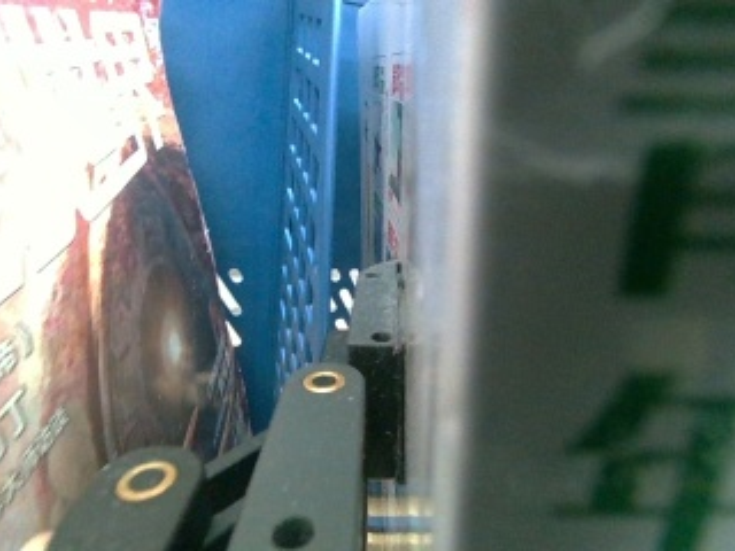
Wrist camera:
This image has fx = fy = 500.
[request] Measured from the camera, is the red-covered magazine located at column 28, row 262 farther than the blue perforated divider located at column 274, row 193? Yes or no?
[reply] No.
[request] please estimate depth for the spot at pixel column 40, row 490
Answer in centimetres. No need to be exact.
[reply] That's 8 centimetres.
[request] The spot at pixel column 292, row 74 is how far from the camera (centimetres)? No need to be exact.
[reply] Approximately 20 centimetres.
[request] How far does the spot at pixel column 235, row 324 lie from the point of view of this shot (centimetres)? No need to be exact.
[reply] 26 centimetres or so.
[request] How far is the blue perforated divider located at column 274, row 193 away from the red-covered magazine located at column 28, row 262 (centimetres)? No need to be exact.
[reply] Just about 15 centimetres.
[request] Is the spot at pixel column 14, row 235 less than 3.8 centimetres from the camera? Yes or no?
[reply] No.
